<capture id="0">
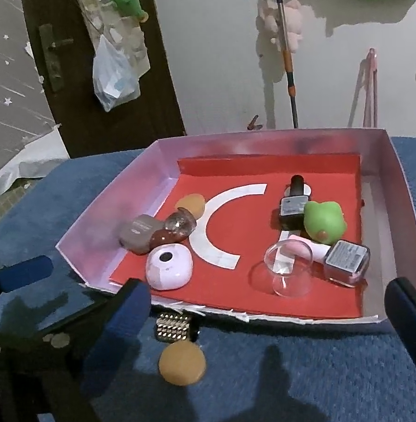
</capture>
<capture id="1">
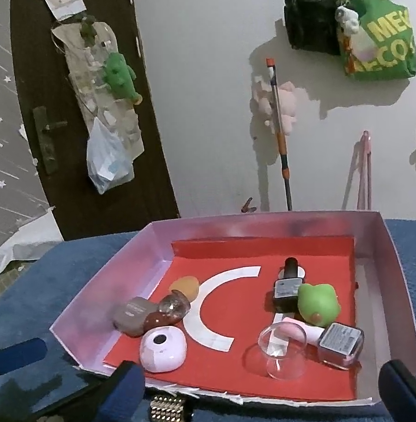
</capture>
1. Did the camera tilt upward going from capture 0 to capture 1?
yes
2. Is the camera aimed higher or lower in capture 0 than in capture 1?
lower
